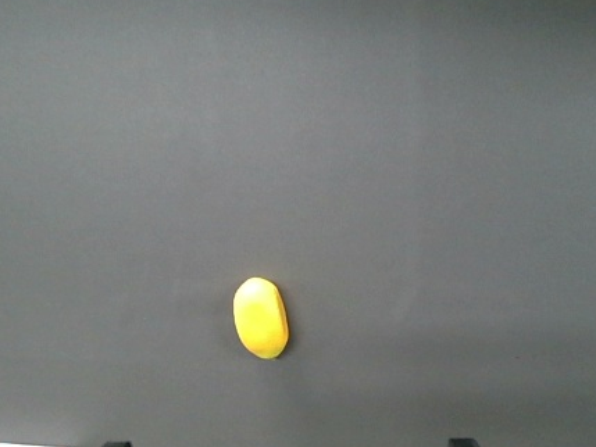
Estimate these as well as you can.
Length of the straight line joining the spot at pixel column 285, row 111 and the spot at pixel column 191, row 139? Give it in centimeters. 10.1 centimeters
Length of the straight line joining the spot at pixel column 131, row 165 and the spot at pixel column 409, row 47? Give it in centimeters. 30.7 centimeters
Length of the straight line joining the spot at pixel column 553, row 132 and the spot at pixel column 560, row 121? Give it in centimeters. 1.3 centimeters
If I'm looking through this camera, how far away is the spot at pixel column 285, row 111? Give it in centimeters. 55.9 centimeters
How far from the camera would you say the spot at pixel column 131, row 165 is? Give it in centimeters. 57.5 centimeters
Camera distance of the spot at pixel column 560, row 121? Give it in centimeters. 53.7 centimeters
How far into the scene is the spot at pixel column 553, row 132, counting from the camera? Give it in centimeters. 53.8 centimeters
How far from the camera would you say the spot at pixel column 191, row 139 is? Give it in centimeters. 56.8 centimeters
